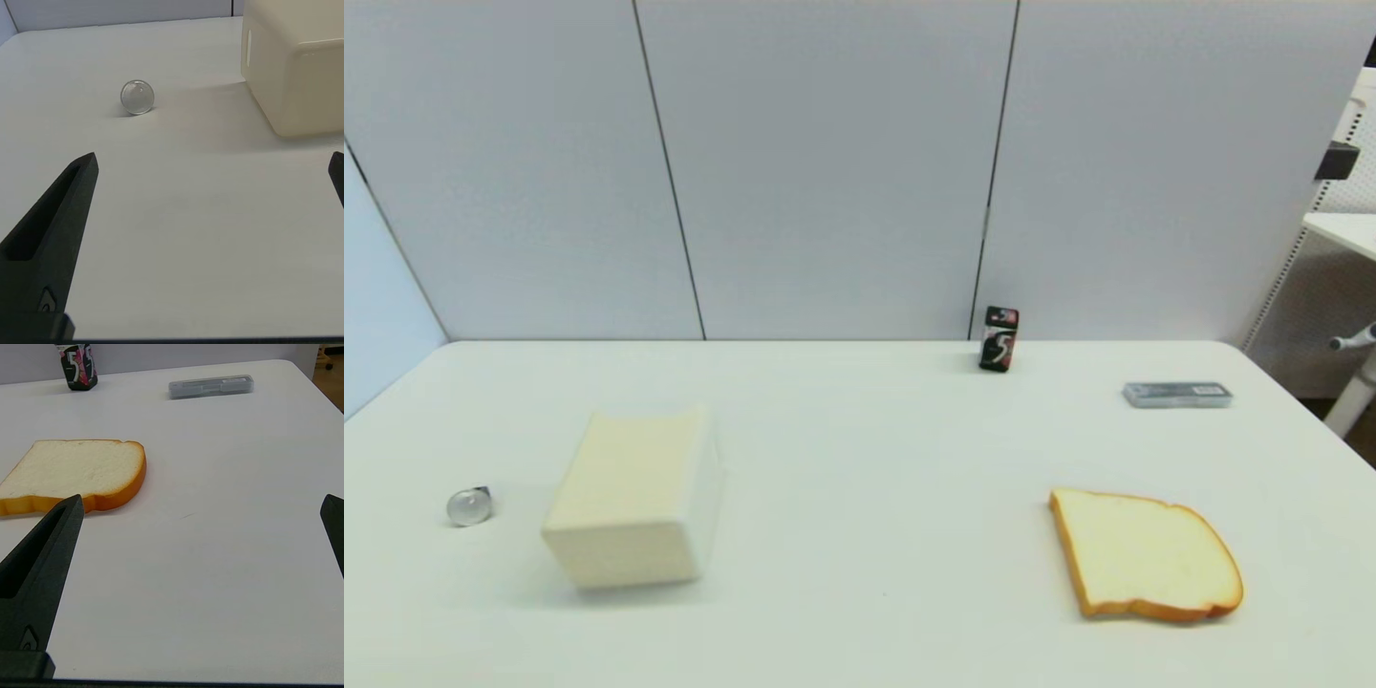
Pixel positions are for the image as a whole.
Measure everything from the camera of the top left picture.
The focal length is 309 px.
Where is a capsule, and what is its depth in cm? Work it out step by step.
Location: (137, 97)
Endpoints: (137, 80), (137, 115)
Size in the image = 115 - 80 = 35 px
Real size ≈ 3.7 cm
Distance from the camera = focal length × real size / size in the image = 309 × 3.7 / 35 = 32.7 cm
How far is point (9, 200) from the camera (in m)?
0.252
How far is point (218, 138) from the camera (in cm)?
29.7
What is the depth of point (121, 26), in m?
0.578
